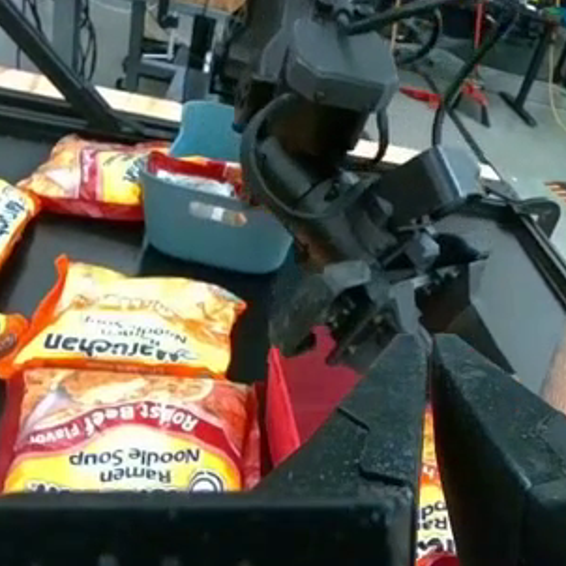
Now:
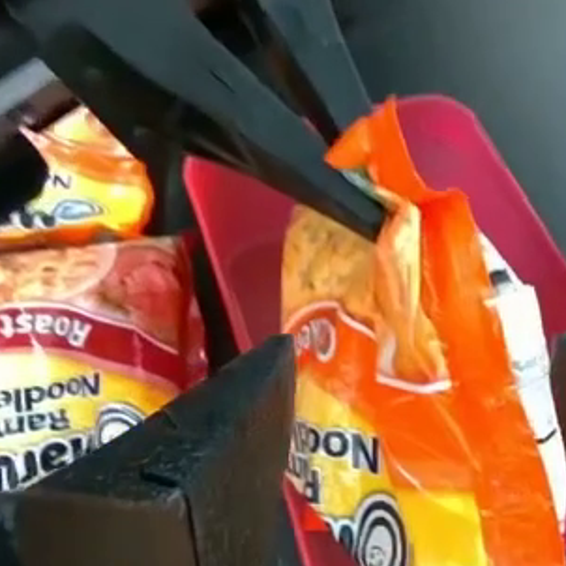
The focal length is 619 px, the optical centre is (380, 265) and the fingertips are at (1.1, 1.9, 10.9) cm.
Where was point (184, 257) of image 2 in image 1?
[253, 399]
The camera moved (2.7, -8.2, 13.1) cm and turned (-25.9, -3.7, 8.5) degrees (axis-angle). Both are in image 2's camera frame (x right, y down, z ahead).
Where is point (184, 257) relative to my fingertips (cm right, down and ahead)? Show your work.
In image 1: (253, 399)
Lens distortion: small
Without the rotation = (253, 399) rotated by (25.9, 3.7, -8.5) degrees = (295, 130)
Disparity in y = 130 - 257 = -127 px
Pixels from centre = 130 - 265 = -135 px
Depth = (focal length * move down - pixels from centre * move ahead) / disparity = (619 * (-8.2) - (-135) * 13.1) / (-127) = (-5075.8 - (-1768.5)) / (-127) = -3307.3 / (-127) = 26.0 cm
Right of the camera = (x - centre x) * depth / focal length = (184 - 380) * 26.0 / 619 = -8.2 cm
Down from the camera = (y - centre y) * depth / focal length = (257 - 265) * 26.0 / 619 = -0.3 cm
From the fingertips = (right, down, depth) - fingertips = (-8.2, -0.3, 26.0) - (1.1, 1.9, 10.9) = (-9.3, -2.2, 15.1) cm
If I closed now, would that point be between the fingertips? no
